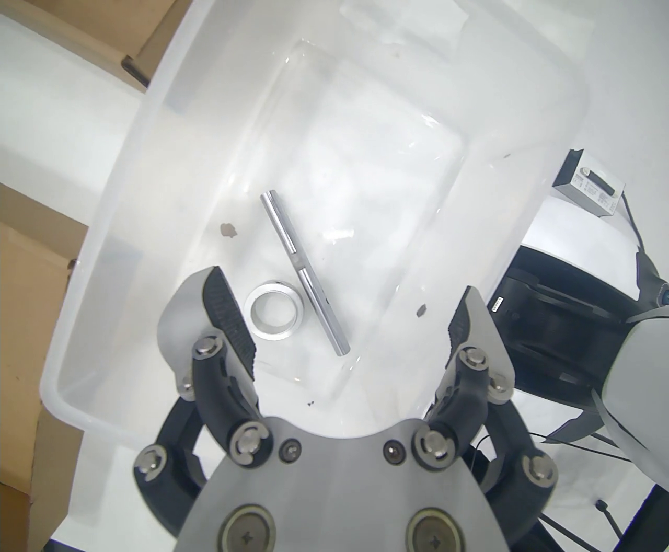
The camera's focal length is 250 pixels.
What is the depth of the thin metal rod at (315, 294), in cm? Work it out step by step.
Actual span: about 15.7 cm
Edges: (267, 192), (344, 355)
Apparent span = sqrt((344 - 267)^2 + (355 - 192)^2) = 180 px
Depth = focal length * actual span / apparent span = 250 * 15.7 / 180 = 21.8 cm
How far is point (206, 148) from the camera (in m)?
0.180
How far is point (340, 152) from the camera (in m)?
0.210
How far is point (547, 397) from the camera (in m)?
0.601
